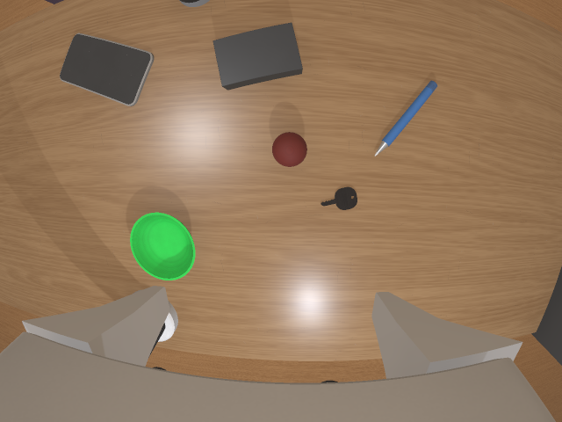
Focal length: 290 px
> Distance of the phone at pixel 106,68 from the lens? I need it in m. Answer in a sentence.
The phone at pixel 106,68 lies at roughly 0.311 metres from the camera.
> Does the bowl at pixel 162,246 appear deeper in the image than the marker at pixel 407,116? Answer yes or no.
Yes.
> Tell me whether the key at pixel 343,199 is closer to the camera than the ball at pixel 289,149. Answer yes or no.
No.
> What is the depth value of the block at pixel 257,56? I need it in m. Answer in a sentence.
From the viewpoint of this photo, the block at pixel 257,56 is 0.287 metres away.
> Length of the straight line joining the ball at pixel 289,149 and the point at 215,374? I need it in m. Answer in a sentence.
As the crow flies, the ball at pixel 289,149 to the point at 215,374 is 1.755 metres.
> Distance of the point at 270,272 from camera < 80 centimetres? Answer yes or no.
Yes.
